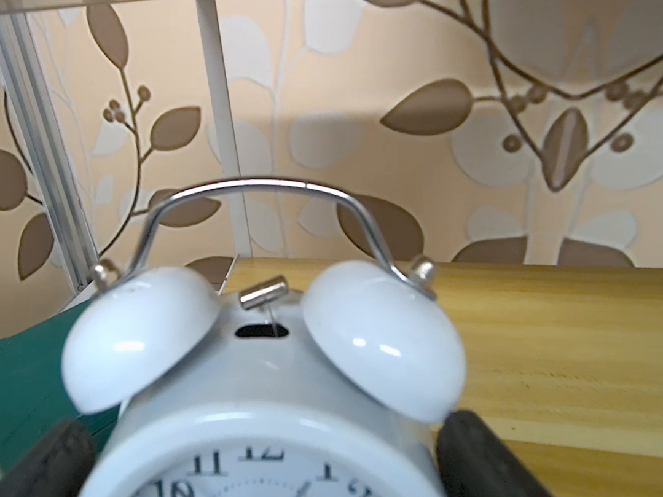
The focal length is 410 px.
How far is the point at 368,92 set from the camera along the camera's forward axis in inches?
16.71

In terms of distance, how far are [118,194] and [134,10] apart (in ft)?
0.735

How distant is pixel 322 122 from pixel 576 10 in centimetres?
23.3

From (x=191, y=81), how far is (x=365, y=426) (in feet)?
1.492

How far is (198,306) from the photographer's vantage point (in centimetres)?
7.9

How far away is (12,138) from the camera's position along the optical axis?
17.90 inches

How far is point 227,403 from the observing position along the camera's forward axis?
64 mm

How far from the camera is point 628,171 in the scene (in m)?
0.438

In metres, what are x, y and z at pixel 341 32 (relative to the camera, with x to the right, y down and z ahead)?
(0.008, -0.199, 0.399)

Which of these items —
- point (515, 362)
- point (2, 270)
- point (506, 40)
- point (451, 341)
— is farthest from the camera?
point (2, 270)

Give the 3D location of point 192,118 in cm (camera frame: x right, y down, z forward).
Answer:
(-16.6, -14.4, 46.0)

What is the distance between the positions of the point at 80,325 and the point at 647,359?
23.9 cm

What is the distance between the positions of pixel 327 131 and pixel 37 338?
360mm

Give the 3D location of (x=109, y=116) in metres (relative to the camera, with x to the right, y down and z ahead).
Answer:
(-0.281, -0.156, 0.470)

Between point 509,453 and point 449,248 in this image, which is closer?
point 509,453

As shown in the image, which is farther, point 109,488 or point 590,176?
point 590,176

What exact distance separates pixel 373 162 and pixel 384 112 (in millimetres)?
53

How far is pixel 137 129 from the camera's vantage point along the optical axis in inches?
18.70

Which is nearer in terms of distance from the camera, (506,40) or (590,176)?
(506,40)

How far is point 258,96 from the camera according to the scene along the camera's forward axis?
43.9 centimetres

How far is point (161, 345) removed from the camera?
7.2 centimetres

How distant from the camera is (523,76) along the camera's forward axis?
0.404 metres

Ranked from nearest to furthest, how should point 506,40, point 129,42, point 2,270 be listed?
point 506,40, point 129,42, point 2,270
